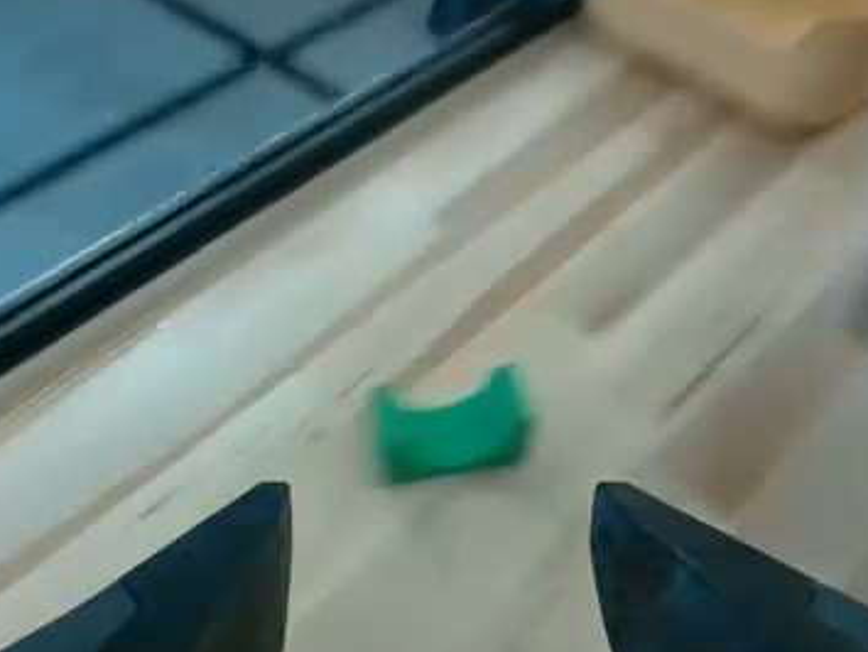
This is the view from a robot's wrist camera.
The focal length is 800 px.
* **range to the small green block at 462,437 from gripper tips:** 22 centimeters
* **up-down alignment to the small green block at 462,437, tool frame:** down 8 centimeters
